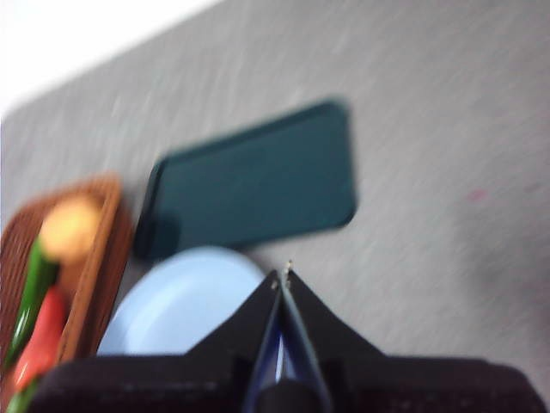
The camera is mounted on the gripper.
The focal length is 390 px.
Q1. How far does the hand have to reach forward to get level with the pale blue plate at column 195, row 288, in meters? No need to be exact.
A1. About 0.22 meters.

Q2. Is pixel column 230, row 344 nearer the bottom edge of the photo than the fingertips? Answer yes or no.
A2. Yes.

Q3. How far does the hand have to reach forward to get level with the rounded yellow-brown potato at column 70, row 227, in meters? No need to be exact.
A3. About 0.28 meters.

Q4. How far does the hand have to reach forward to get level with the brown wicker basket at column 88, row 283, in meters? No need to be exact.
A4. About 0.22 meters.

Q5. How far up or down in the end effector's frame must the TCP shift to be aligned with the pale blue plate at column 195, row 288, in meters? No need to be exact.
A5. Down: 0.14 meters.

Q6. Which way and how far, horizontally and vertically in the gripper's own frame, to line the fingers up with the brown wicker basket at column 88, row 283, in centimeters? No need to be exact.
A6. Left: 19 centimeters, down: 13 centimeters.

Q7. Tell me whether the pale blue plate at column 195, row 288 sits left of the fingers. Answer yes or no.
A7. Yes.

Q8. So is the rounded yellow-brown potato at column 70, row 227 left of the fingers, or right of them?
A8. Left.

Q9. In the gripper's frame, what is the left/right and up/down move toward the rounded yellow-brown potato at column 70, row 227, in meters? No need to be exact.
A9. Left: 0.23 meters, down: 0.10 meters.

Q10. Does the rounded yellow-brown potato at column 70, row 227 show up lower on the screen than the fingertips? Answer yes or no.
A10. No.

